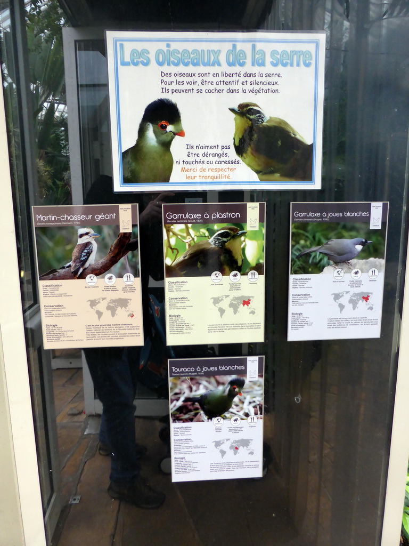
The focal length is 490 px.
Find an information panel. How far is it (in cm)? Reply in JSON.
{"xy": [215, 109], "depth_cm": 95.6}
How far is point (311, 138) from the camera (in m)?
0.978
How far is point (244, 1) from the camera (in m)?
0.926
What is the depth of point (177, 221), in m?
0.984
